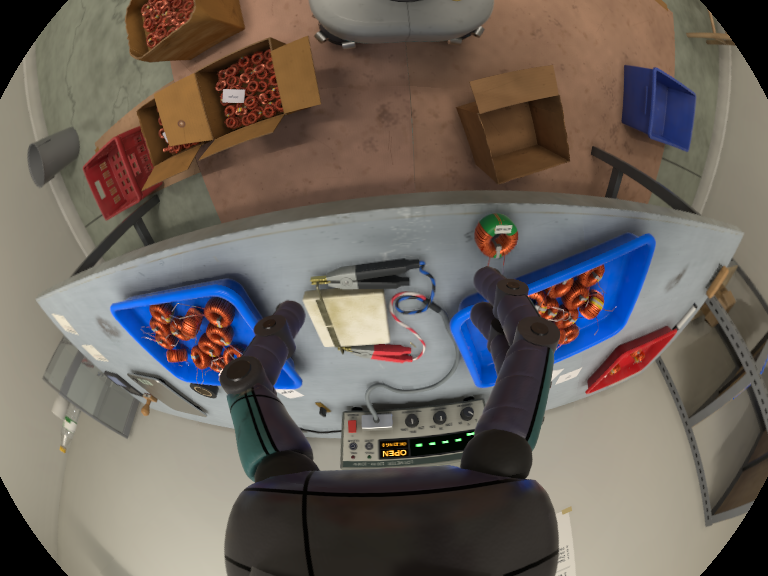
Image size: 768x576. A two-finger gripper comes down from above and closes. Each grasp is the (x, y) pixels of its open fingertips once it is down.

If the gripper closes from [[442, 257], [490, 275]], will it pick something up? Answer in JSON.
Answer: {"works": false, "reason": "misses"}

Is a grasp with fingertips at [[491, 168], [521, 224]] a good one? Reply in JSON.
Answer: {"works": false, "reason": "slips"}

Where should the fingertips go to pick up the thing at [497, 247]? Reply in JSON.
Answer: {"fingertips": [[466, 249], [520, 212]]}

